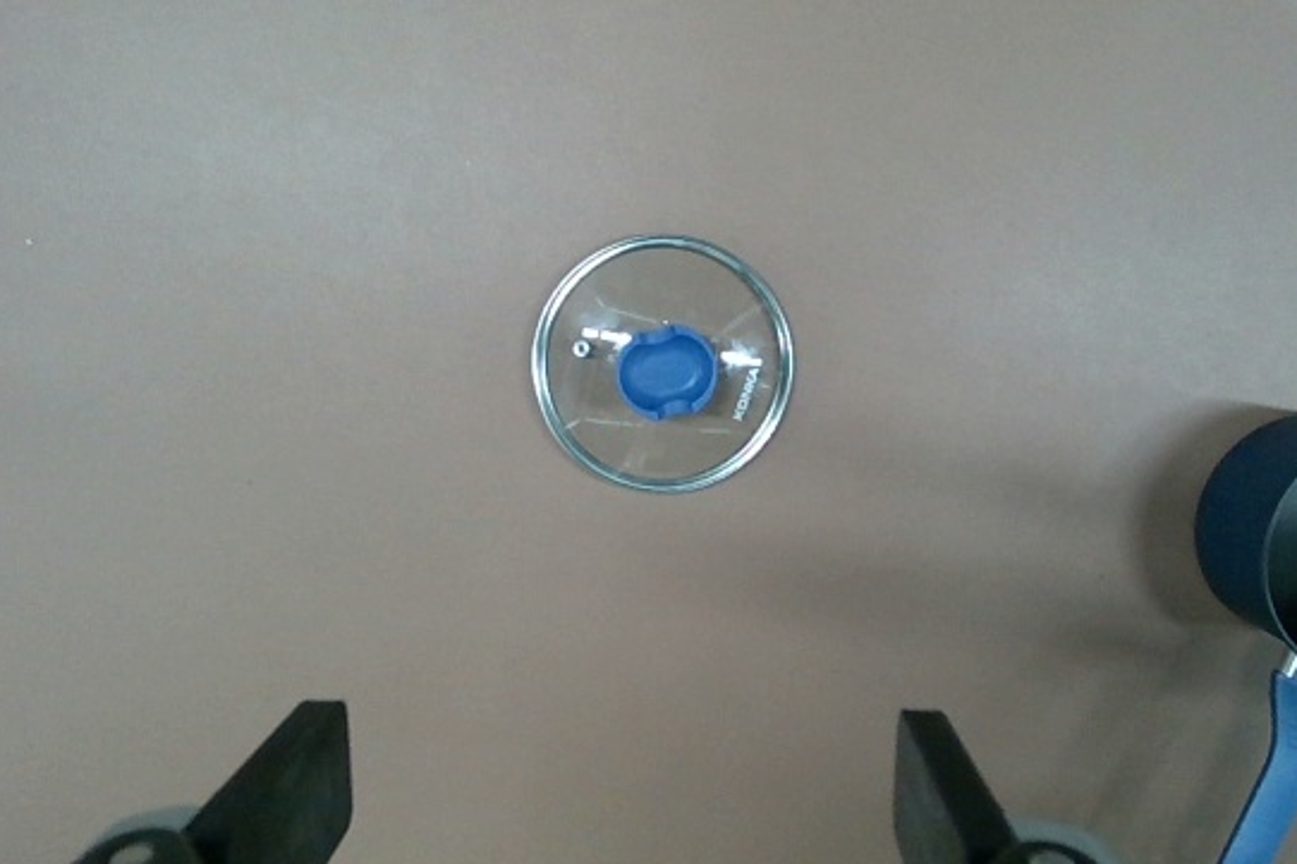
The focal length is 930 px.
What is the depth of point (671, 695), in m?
0.65
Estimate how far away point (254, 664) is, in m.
0.64
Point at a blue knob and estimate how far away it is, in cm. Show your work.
Pixel: (666, 372)
Endpoints: (618, 373), (716, 373)
Size in the image = 716 - 618 = 98 px
Real size: about 6.0 cm
Distance from the camera = focal length * real size / size in the image = 930 * 6.0 / 98 = 56.9 cm
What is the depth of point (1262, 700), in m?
0.68
